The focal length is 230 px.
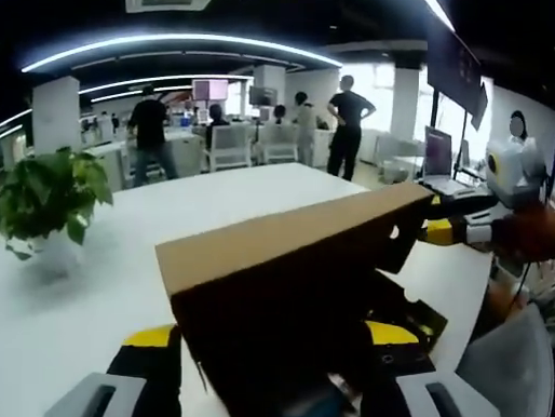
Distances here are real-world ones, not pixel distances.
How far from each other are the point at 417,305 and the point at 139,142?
2.91 meters

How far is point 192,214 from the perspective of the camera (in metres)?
0.69

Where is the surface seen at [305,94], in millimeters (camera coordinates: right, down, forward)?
(483, -1987, 3600)

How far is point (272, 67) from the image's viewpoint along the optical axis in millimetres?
5785

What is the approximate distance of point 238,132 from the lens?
100.38 inches

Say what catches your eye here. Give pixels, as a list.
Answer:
- white table (48,325)
- mesh chair (513,368)
- lid (285,239)

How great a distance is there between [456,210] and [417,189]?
0.07 m

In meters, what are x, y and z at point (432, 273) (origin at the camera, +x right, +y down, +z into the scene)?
(0.390, 0.155, 0.457)

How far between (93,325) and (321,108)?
618.5cm

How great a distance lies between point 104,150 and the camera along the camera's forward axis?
2.30 metres

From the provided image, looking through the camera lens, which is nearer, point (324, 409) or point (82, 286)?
point (324, 409)

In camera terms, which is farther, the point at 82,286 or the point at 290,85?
the point at 290,85

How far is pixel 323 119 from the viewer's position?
537.5cm

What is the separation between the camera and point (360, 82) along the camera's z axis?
186.36 inches

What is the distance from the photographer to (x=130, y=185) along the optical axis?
260.3 cm

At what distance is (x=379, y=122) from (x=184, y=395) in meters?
5.57

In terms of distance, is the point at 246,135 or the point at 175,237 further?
the point at 246,135

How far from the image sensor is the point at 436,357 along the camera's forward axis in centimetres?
25.1
